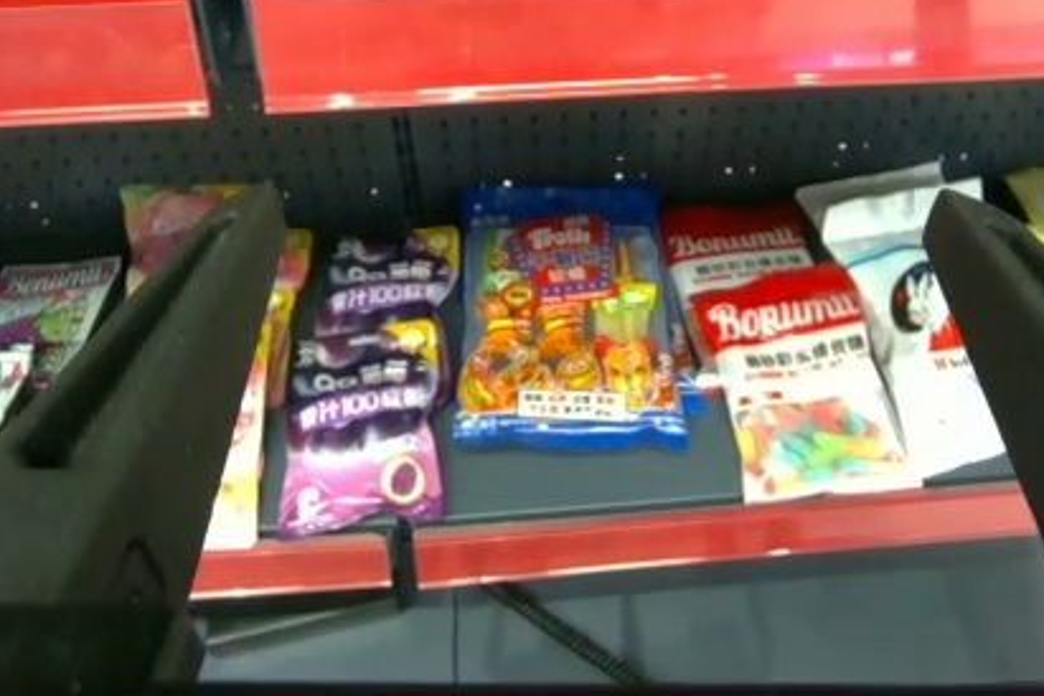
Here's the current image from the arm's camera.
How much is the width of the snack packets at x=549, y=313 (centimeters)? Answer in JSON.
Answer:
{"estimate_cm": 15.1}
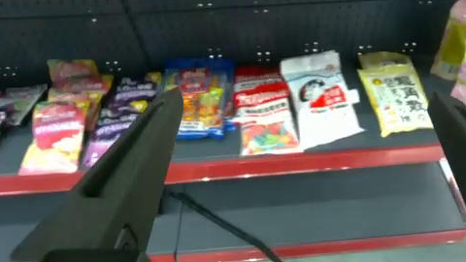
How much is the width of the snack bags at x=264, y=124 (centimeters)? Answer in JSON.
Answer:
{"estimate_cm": 12.0}
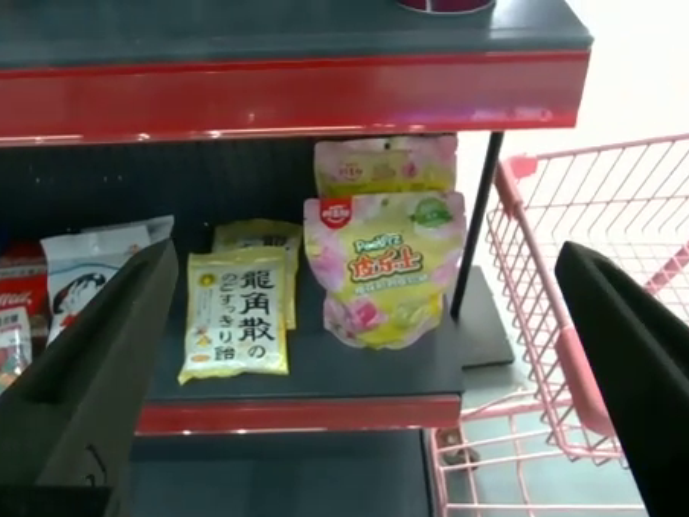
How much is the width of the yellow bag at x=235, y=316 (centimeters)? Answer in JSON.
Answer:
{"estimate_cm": 12.6}
